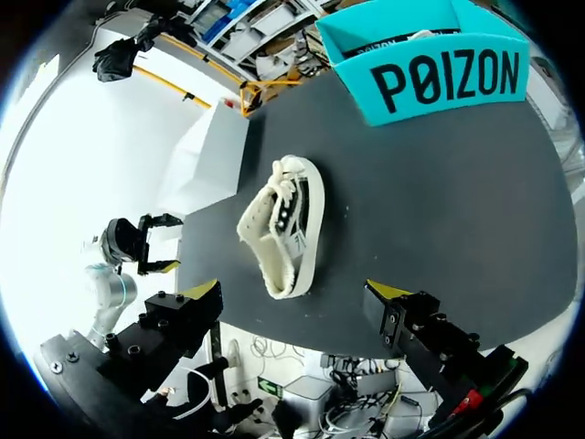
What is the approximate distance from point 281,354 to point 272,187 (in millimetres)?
1304

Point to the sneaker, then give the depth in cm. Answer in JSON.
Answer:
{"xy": [283, 224], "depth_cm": 28.8}

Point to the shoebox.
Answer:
(443, 71)

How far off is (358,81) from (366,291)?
278 millimetres

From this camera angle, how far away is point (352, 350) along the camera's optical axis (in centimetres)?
24.2

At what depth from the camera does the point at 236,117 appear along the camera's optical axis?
22.24 inches

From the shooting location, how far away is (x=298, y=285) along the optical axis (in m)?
0.30

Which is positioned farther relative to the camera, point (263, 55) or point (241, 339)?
point (263, 55)

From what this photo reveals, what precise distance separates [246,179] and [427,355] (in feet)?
1.74

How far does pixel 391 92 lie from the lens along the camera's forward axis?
0.749 ft

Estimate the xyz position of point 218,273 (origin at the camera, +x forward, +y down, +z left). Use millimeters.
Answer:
(498, 161, 209)

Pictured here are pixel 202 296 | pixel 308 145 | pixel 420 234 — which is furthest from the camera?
pixel 308 145

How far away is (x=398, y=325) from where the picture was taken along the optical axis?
60mm

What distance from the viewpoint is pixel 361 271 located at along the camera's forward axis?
275mm

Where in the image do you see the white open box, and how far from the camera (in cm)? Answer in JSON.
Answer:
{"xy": [216, 157], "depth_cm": 48.5}

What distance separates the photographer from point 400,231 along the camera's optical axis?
252 millimetres

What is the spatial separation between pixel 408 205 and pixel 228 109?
585 mm

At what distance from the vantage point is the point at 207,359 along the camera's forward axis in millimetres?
1400

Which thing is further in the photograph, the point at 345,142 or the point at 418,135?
the point at 345,142

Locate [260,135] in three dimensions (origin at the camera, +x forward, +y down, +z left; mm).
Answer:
(540, -242, 94)
